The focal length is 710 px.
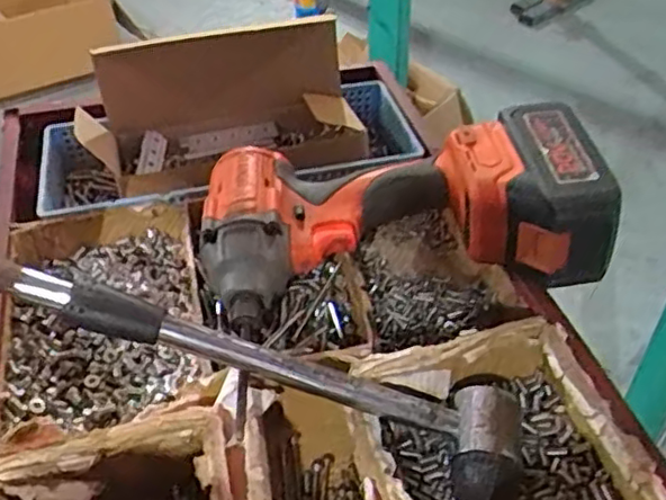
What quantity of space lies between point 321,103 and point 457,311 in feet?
0.73

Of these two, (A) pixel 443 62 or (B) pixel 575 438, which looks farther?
(A) pixel 443 62

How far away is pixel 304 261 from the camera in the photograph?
0.44 metres

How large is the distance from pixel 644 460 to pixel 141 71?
18.93 inches

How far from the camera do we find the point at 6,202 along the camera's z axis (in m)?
0.54

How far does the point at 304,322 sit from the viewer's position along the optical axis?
0.46m

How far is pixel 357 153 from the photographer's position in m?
0.56

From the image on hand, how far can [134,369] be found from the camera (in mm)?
468

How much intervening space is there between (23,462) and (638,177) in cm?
154.1

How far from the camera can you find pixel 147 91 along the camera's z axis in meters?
0.61

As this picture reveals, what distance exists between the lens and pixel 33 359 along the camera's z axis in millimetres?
466

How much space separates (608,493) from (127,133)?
1.475 feet

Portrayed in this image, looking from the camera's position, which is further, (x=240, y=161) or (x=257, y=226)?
(x=240, y=161)

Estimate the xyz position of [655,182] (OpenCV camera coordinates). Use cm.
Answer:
(72.9, -15.1, 160.0)

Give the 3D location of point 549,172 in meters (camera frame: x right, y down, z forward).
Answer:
(0.130, -0.046, 0.424)

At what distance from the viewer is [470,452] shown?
366mm

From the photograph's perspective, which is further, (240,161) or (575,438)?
(240,161)

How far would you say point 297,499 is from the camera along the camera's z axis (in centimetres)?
40.5

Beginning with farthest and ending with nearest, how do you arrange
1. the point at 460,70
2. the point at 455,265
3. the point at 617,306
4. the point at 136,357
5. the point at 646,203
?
1. the point at 460,70
2. the point at 646,203
3. the point at 617,306
4. the point at 455,265
5. the point at 136,357

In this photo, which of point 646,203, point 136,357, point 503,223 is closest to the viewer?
point 503,223

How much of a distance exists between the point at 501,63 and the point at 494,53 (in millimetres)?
37

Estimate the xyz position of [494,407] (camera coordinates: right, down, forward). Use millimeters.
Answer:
(87, 84, 381)

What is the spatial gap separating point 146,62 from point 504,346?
389 mm
